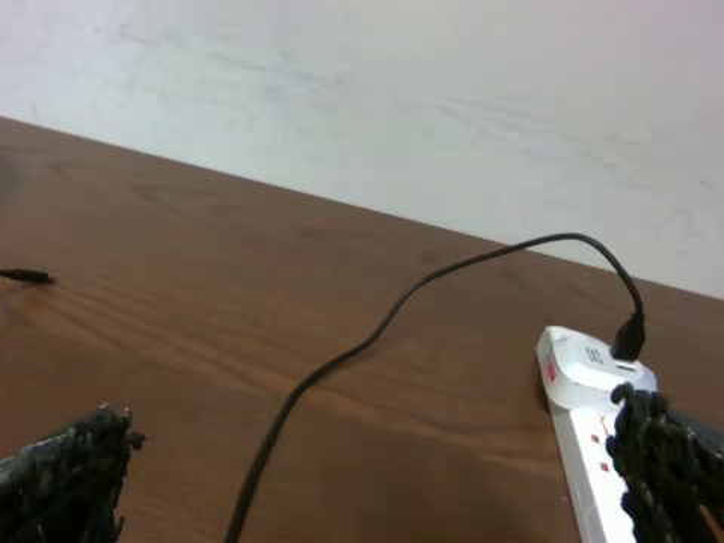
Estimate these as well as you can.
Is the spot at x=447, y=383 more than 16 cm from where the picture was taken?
yes
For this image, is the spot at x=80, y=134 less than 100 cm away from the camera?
yes
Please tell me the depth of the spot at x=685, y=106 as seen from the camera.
approximately 50.7 cm
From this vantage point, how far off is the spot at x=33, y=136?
approximately 61.3 cm
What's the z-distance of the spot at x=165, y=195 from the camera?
approximately 54.4 cm
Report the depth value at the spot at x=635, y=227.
approximately 57.6 cm
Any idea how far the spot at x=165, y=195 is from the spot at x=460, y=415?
approximately 39.9 cm
